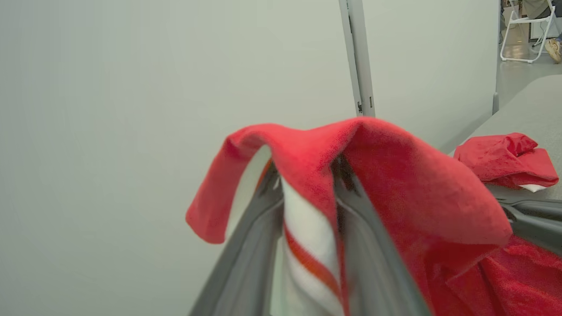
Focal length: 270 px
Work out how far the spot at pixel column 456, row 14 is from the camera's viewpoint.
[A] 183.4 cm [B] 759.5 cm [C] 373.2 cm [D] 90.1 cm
[D] 90.1 cm
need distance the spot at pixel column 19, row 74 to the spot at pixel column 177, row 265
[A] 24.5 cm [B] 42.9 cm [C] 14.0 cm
[B] 42.9 cm
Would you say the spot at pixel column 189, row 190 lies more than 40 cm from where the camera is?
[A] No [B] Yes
[B] Yes
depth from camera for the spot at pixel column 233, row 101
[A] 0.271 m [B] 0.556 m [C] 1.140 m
[B] 0.556 m
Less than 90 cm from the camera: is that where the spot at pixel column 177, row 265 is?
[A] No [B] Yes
[B] Yes
